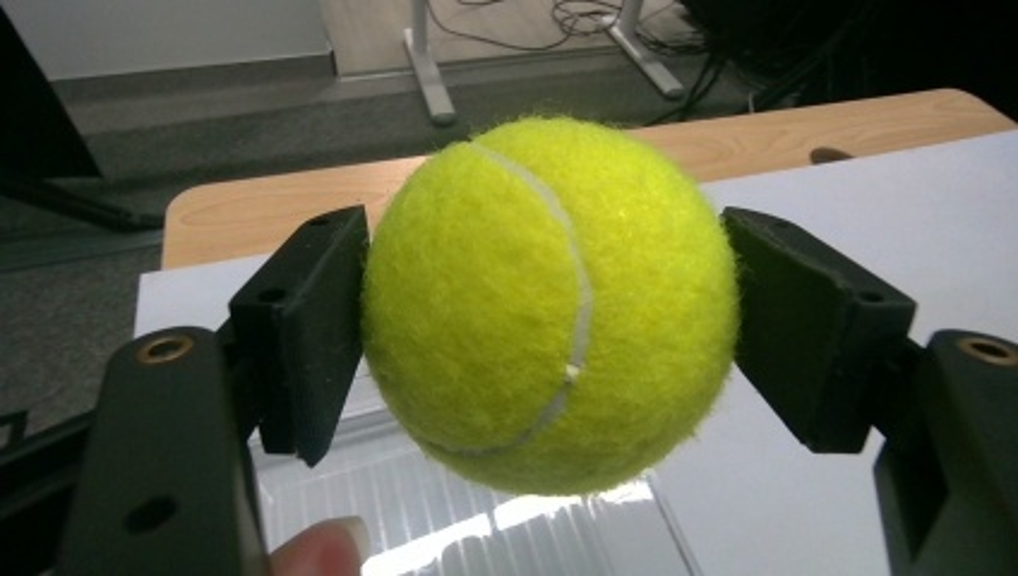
A grasp on the fuzzy yellow tennis ball requires a jaw opening of about 3 inches.
The fuzzy yellow tennis ball appears at a camera distance of 3 inches.
